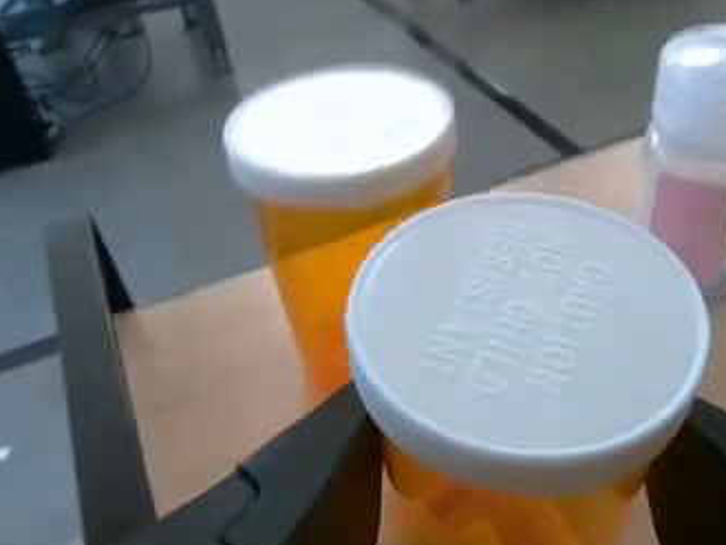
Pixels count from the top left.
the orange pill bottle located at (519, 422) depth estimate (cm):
7.6
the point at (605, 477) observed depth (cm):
7.7
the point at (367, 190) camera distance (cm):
13.0
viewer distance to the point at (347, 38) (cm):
304.9
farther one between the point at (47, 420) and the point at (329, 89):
point at (47, 420)
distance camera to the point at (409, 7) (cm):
324.2
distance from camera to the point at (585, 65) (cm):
258.5
